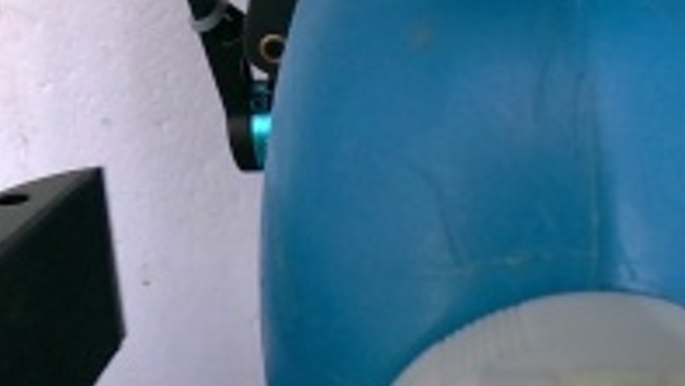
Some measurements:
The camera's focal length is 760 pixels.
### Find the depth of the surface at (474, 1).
About 6.7 centimetres.

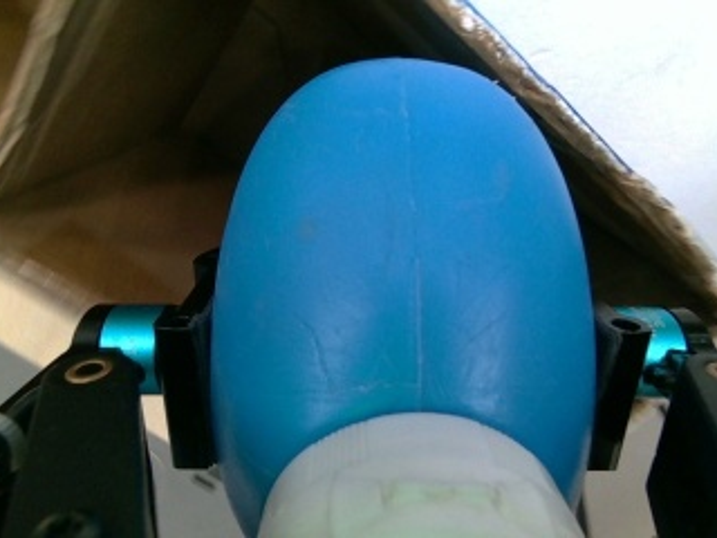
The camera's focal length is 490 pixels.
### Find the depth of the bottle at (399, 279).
About 6.8 centimetres.

